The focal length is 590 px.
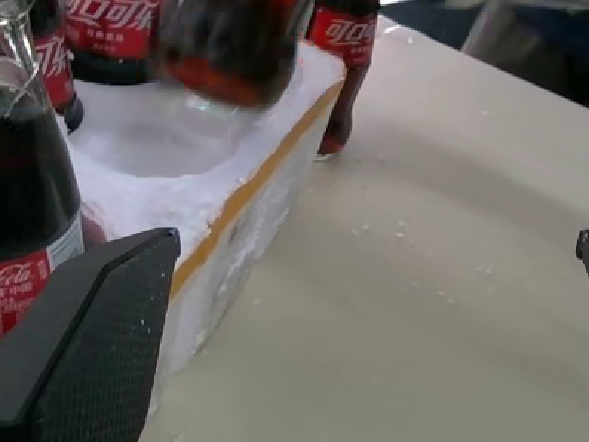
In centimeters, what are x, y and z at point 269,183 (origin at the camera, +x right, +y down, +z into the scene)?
(-1.1, -1.7, 26.3)

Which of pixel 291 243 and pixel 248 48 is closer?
pixel 248 48

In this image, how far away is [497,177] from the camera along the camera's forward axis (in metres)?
0.464

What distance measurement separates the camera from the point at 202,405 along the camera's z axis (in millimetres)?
256

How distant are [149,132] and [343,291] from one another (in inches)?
5.39

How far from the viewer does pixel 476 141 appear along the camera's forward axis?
503 mm

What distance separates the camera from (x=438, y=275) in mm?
357

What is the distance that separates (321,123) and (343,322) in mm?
109

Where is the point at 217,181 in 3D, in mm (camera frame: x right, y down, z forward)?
(-29, -15, 221)

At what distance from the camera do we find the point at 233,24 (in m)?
0.203

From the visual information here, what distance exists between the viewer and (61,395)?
6.3 cm

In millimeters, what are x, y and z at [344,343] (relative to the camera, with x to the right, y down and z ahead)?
(26, 62, 301)

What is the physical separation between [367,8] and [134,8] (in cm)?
14.9

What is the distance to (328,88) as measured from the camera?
30.4 centimetres

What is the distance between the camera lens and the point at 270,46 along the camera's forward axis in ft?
0.688

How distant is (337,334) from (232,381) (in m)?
0.063

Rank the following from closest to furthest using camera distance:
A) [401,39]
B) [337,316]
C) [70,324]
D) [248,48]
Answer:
1. [70,324]
2. [248,48]
3. [337,316]
4. [401,39]

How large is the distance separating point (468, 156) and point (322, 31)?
18.0 cm

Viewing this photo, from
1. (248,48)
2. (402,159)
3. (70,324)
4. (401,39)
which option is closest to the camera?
(70,324)

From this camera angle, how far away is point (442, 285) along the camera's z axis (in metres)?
0.351

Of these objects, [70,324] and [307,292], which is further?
[307,292]

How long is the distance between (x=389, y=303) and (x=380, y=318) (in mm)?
13
